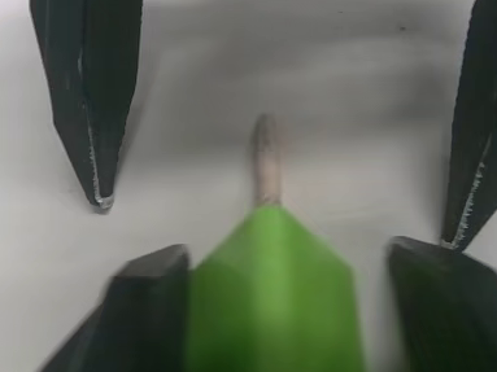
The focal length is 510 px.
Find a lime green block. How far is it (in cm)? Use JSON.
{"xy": [274, 344], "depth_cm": 7.0}
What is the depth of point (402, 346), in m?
0.091
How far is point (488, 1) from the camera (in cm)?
9.2
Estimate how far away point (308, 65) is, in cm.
12.9
